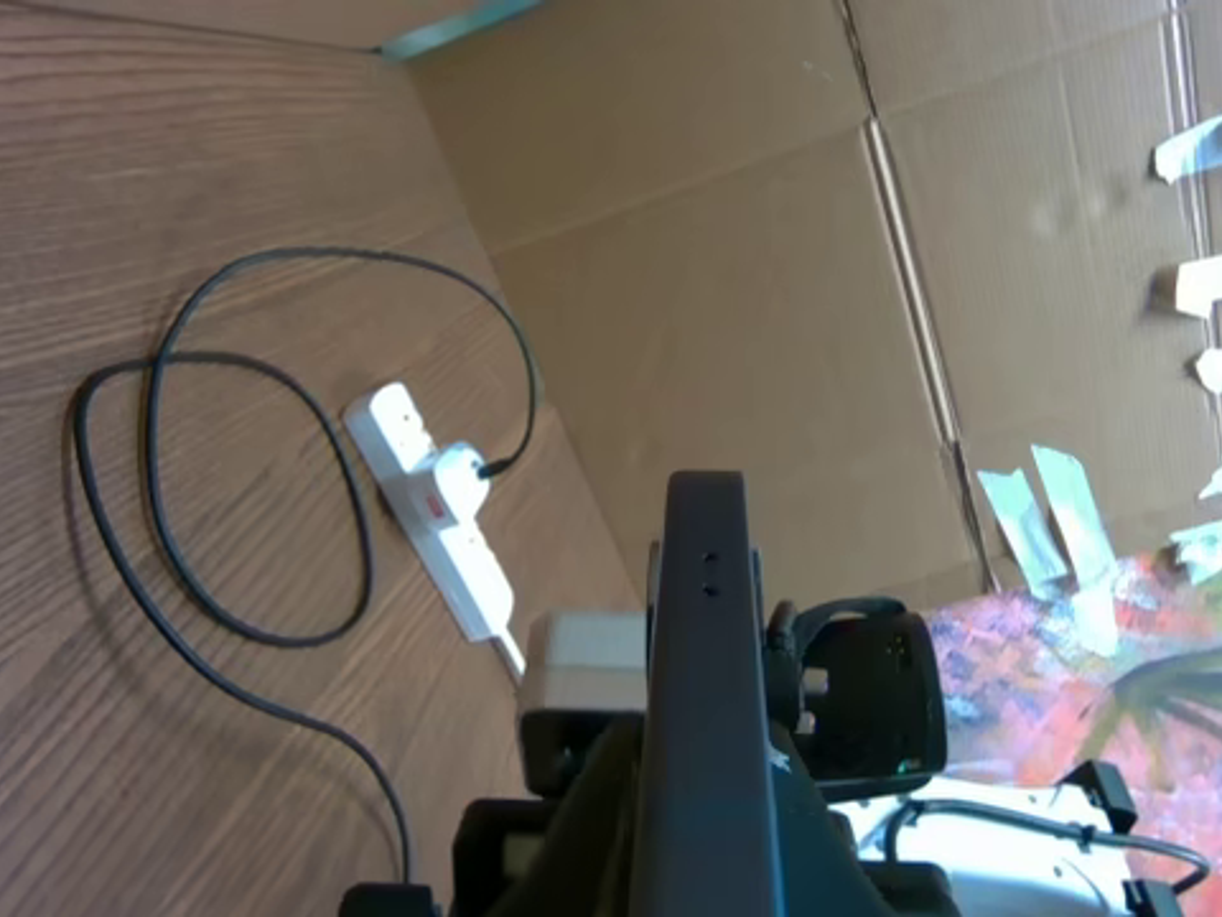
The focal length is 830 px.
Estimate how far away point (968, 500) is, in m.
1.030
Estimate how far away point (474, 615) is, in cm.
63.8
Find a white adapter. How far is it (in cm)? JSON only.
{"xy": [434, 487], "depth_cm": 57.7}
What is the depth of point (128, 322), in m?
0.418
